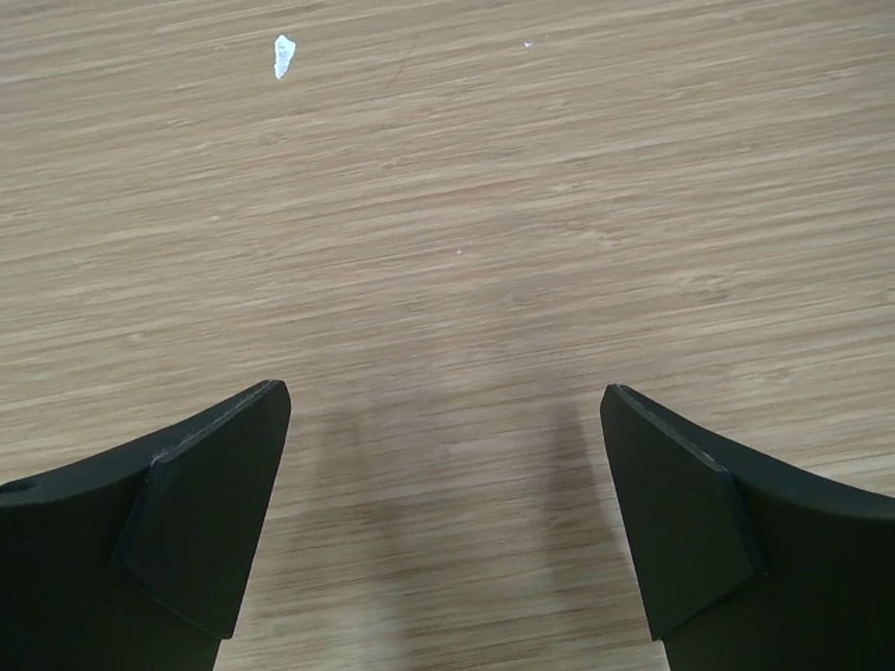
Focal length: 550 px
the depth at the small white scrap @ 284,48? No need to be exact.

26 cm

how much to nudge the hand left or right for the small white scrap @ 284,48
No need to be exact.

left by 8 cm

